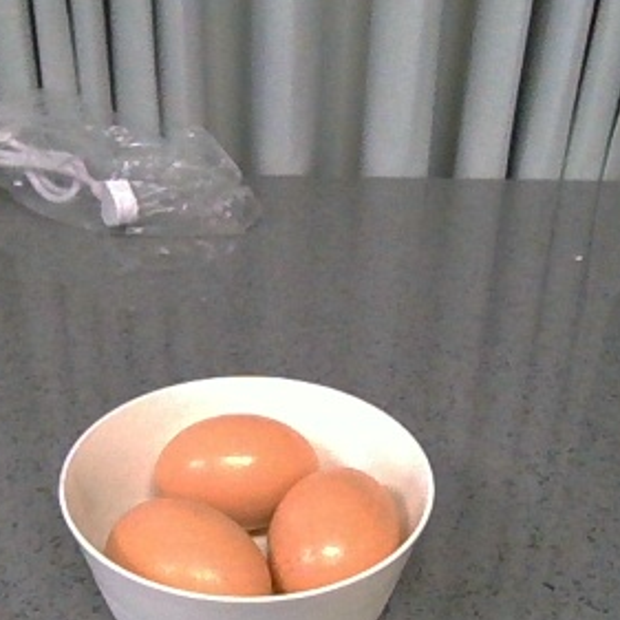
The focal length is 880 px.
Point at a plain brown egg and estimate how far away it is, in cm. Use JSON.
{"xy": [186, 546], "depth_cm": 25.8}
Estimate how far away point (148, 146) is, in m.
0.62
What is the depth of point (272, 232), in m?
0.60
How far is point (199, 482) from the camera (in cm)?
29.8
